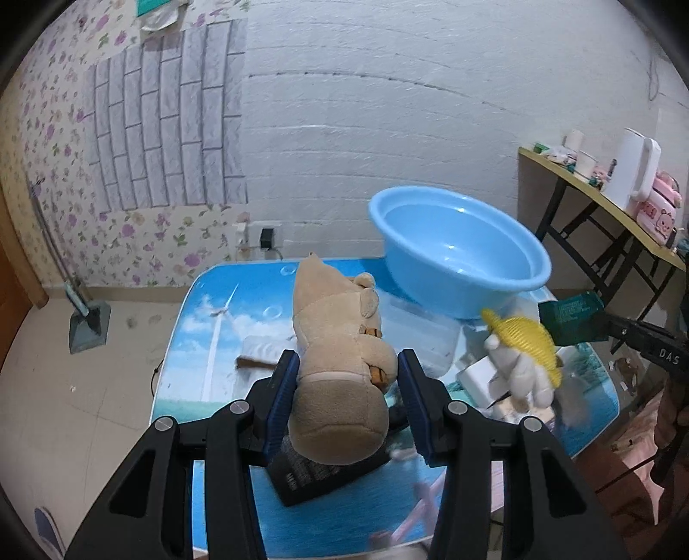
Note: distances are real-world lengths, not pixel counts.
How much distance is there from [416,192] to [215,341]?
359mm

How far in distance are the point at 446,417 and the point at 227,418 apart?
6.8 cm

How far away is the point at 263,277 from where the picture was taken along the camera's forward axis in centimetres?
34.8

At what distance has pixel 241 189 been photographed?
0.731 metres

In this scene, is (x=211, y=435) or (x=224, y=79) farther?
(x=224, y=79)

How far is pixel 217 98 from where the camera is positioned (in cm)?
52.5

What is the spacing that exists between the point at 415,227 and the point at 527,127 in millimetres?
708

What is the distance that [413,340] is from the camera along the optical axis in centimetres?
24.4

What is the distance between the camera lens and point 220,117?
1.864ft

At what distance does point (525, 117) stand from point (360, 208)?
67.8 centimetres

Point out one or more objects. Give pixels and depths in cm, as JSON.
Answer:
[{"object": "table", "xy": [203, 328], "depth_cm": 27.0}, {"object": "tan plush bear", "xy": [340, 371], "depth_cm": 10.2}]

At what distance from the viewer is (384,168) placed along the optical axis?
2.397 feet

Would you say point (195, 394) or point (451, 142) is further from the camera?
point (451, 142)

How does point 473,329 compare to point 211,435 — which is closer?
point 211,435

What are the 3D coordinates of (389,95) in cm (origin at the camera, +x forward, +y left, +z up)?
(57.9, -11.8, 52.7)

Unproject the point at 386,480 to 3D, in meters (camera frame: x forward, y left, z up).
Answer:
(0.167, -0.032, -0.152)

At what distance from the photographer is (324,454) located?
92 mm

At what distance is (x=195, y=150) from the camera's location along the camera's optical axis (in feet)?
2.026
